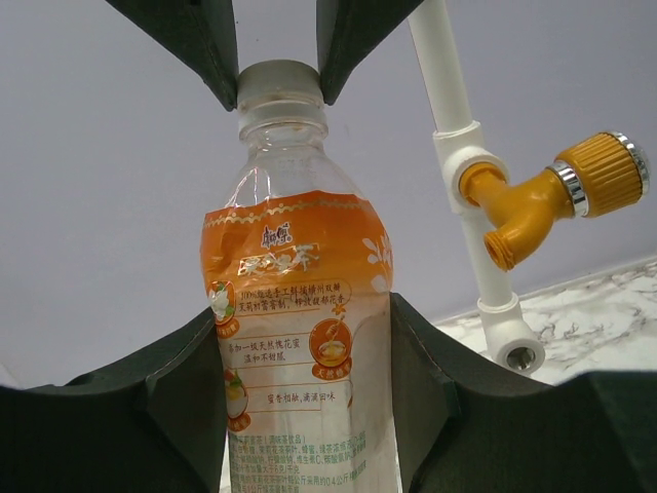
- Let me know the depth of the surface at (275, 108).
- 12.1 centimetres.
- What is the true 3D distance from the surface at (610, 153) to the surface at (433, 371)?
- 16.5 centimetres.
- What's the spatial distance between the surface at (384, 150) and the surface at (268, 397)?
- 49.4 centimetres.
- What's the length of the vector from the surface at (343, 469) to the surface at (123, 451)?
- 6.4 centimetres.
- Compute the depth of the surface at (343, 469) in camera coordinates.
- 10.9 centimetres.
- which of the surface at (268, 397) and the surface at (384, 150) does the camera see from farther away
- The surface at (384, 150).
